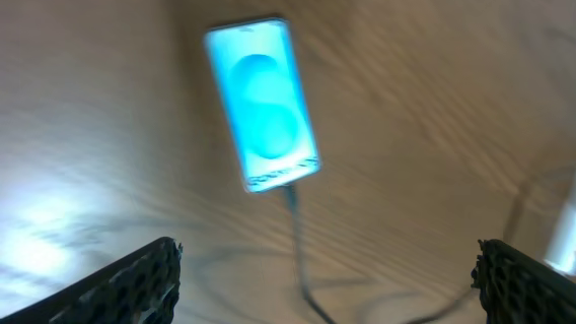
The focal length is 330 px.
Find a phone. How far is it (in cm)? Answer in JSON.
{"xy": [248, 46], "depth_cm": 27.7}
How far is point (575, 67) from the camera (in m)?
0.549
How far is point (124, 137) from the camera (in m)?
0.250
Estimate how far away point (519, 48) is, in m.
0.467
